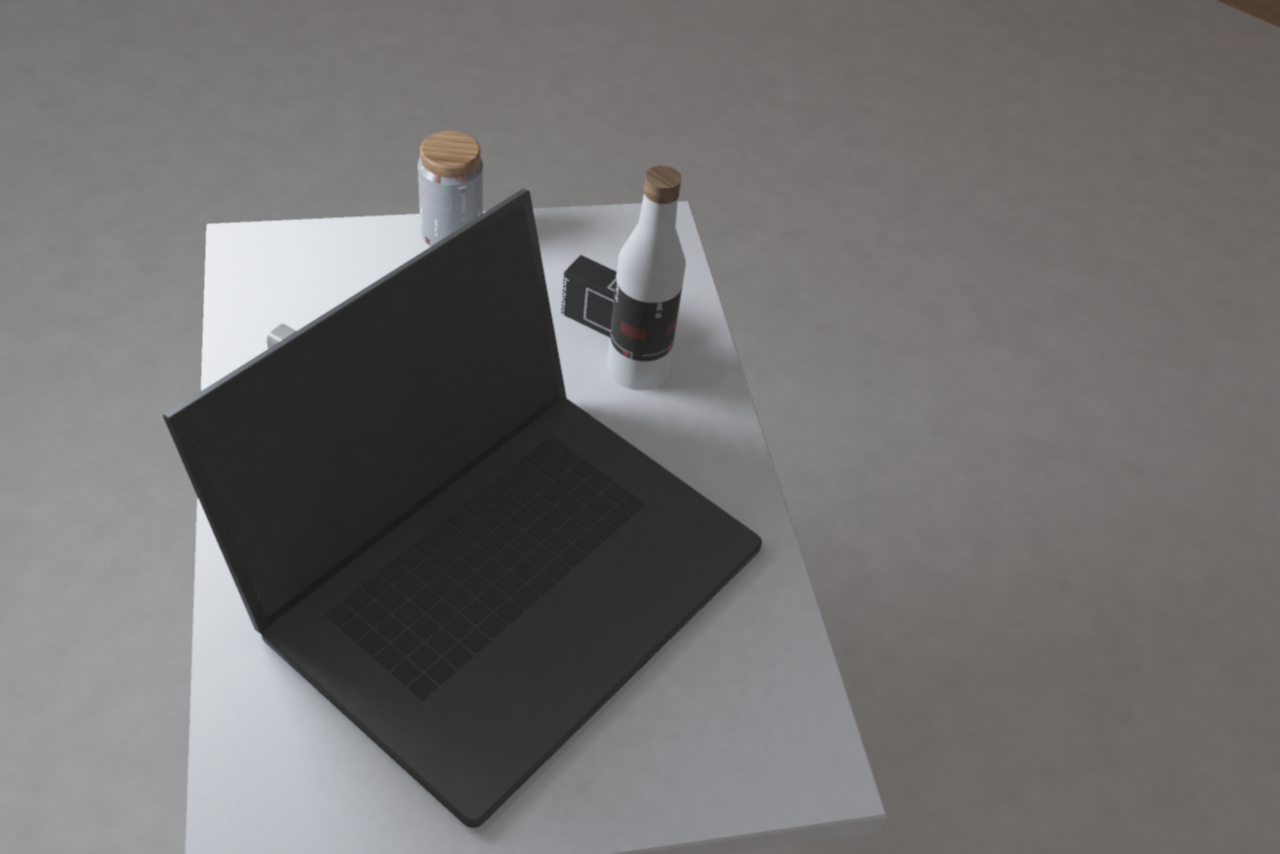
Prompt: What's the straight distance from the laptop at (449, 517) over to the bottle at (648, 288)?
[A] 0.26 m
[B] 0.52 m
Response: A

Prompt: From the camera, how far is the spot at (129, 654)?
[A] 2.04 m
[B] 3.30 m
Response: A

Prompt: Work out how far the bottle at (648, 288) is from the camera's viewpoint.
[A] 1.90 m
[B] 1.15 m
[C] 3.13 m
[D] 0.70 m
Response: B

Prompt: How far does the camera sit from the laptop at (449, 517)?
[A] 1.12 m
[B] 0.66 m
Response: A

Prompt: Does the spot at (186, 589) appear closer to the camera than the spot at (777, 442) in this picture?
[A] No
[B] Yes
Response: B

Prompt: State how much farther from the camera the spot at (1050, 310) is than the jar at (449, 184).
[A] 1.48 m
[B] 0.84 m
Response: A

